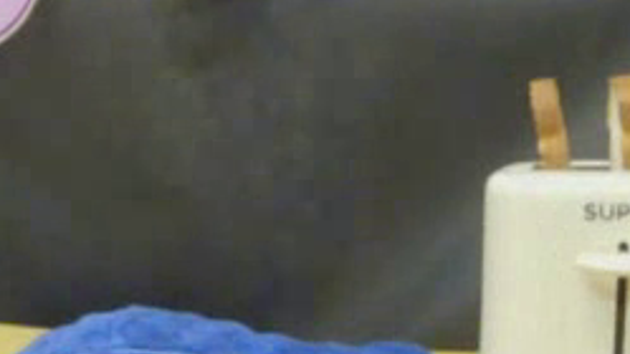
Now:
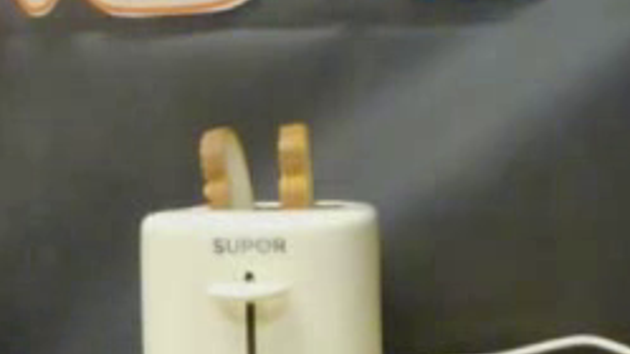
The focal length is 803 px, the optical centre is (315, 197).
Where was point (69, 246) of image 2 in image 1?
[337, 206]
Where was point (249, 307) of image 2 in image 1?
[621, 281]
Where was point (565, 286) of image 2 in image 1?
out of view
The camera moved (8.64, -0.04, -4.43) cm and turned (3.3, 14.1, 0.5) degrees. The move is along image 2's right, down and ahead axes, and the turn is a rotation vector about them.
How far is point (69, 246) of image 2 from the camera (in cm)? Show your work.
In image 1: (337, 206)
Lens distortion: too large to triangulate
Depth by eye ≈ 76.3 cm
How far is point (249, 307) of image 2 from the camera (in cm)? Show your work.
In image 1: (621, 281)
Lens distortion: too large to triangulate
Depth by eye ≈ 41.4 cm
